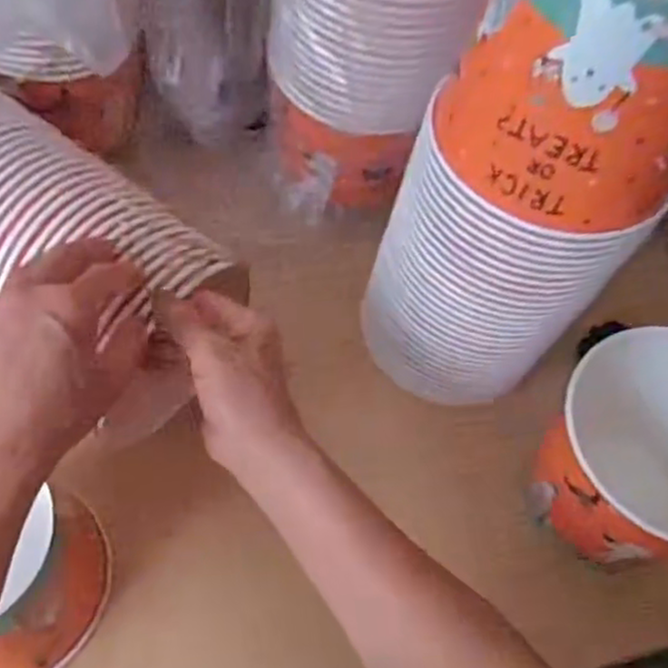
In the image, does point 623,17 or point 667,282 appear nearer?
point 623,17

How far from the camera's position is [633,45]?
1.180 ft

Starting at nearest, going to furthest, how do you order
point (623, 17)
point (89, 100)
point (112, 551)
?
point (623, 17) → point (112, 551) → point (89, 100)

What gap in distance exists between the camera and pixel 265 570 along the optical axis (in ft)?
1.814

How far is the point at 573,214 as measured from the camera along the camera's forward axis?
1.436 ft

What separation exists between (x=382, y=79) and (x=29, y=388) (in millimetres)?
347

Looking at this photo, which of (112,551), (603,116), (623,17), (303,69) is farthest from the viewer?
(303,69)

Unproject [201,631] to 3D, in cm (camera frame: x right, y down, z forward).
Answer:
(-10.3, 23.0, 52.9)

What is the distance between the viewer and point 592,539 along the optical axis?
0.526m

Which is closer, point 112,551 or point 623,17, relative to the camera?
point 623,17

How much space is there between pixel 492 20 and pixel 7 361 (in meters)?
0.312

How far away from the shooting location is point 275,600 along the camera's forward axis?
1.793ft

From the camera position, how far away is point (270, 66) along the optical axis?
0.612m

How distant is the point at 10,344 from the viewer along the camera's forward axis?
36.2 cm

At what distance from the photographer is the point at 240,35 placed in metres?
0.609

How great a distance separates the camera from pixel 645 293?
2.690ft

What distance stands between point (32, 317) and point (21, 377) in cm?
3.4

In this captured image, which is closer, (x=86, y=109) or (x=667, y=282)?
(x=86, y=109)

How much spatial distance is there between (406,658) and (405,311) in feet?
0.982

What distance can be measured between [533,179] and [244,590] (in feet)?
1.185

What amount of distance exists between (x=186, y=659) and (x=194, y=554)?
7.9 centimetres

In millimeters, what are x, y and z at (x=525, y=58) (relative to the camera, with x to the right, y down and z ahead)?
(96, -138, 394)

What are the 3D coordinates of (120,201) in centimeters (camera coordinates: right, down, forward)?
(-14.9, -9.0, 49.9)
